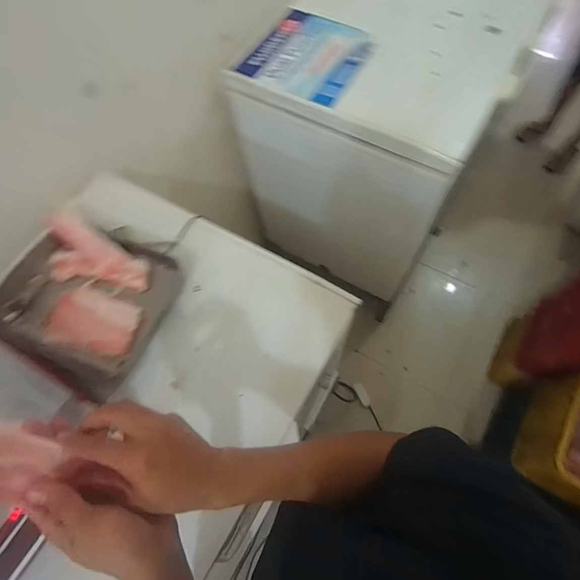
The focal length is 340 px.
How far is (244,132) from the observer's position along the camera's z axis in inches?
47.75

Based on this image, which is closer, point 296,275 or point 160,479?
point 160,479

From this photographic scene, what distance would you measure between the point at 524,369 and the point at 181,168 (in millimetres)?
1498

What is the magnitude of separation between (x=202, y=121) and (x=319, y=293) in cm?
78.3

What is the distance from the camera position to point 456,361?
58.12 inches

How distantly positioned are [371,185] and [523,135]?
132.8 centimetres

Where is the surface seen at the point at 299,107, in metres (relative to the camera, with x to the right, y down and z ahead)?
(0.023, -0.432, 0.836)

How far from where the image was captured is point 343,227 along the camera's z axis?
5.057ft

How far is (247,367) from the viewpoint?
59.6cm

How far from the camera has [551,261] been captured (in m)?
1.778

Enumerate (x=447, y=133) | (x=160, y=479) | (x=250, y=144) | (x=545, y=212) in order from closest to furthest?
1. (x=160, y=479)
2. (x=447, y=133)
3. (x=250, y=144)
4. (x=545, y=212)

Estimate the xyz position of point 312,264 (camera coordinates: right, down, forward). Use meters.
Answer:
(0.109, -0.116, 1.637)

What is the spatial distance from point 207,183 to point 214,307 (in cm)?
74.2

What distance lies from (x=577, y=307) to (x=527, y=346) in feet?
0.916

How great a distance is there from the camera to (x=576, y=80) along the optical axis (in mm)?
1748

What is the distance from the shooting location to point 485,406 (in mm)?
1394

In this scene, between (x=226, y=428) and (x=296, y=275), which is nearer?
(x=226, y=428)

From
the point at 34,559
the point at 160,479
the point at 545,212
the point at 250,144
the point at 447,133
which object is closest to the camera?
the point at 160,479

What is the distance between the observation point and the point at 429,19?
37.45 inches

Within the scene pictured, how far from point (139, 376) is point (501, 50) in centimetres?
115.0

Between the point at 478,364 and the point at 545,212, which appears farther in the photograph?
the point at 545,212

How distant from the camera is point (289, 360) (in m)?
0.591

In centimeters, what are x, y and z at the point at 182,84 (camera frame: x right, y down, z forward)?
(-30.1, -57.4, 100.2)
